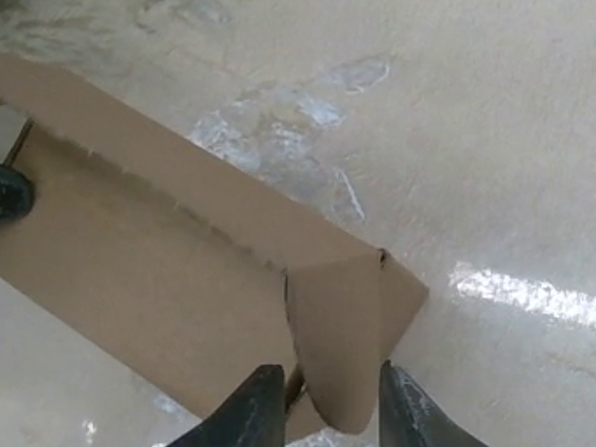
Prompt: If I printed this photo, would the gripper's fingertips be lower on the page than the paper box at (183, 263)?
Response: yes

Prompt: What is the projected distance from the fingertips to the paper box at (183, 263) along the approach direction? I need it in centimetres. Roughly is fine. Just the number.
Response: 4

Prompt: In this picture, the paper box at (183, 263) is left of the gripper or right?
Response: left

